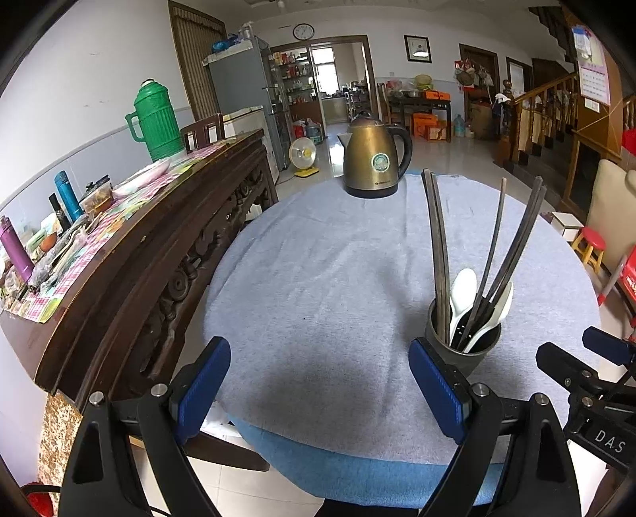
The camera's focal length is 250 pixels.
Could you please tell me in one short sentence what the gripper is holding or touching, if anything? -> The grippers in view don't appear to be holding anything.
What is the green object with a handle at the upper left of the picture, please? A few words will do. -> A green jug with a lid
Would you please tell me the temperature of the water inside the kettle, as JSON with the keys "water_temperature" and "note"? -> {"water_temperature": null, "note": "The photo can't show how warm any water inside the kettle is."}
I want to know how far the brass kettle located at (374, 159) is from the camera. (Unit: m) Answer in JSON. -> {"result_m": 0.543}
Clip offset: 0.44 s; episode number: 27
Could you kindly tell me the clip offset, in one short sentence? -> The clip offset is 0.44 s.
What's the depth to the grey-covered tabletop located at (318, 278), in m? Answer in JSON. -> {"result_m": 0.394}
